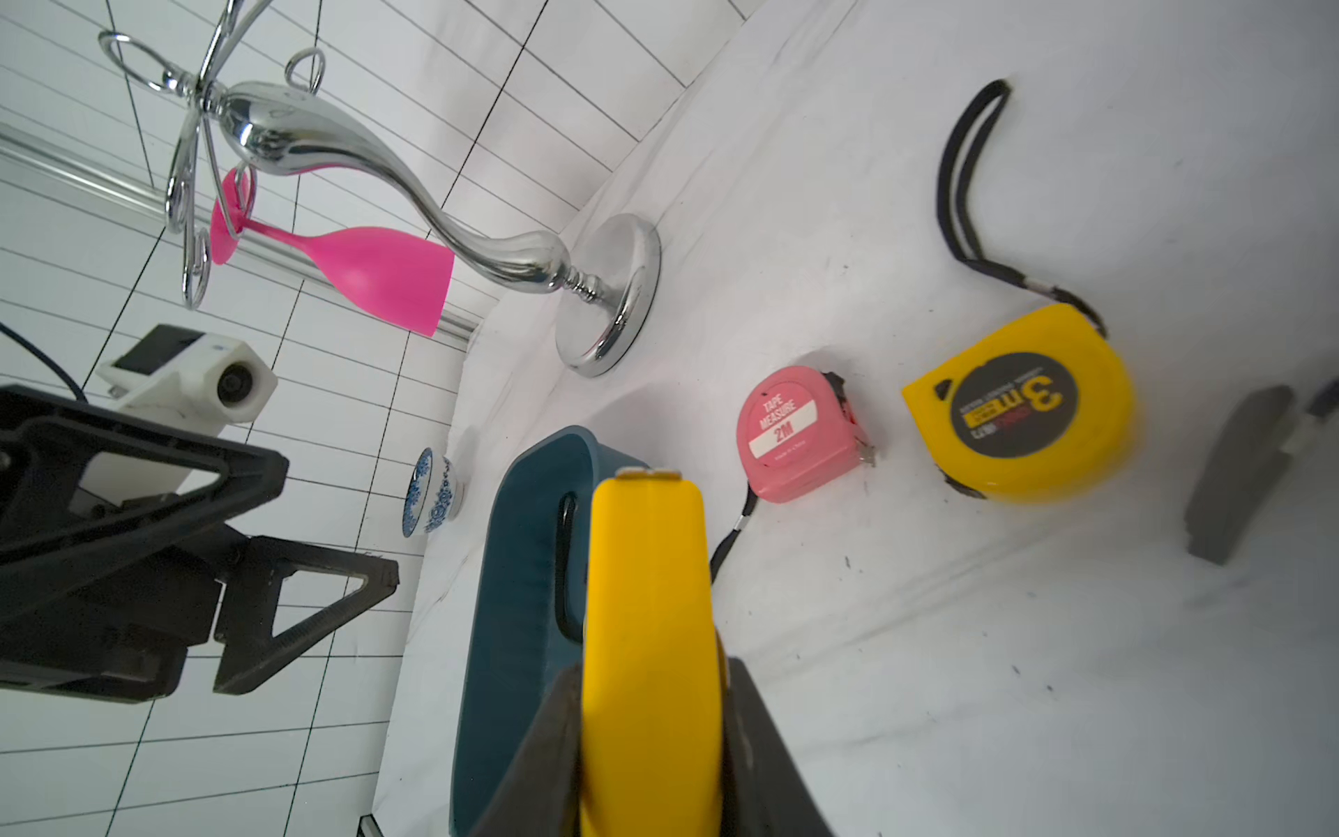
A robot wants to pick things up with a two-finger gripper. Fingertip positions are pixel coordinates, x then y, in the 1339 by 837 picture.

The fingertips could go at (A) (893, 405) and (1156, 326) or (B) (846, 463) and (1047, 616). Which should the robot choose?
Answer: A

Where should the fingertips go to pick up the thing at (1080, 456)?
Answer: [[918, 473], [1174, 353]]

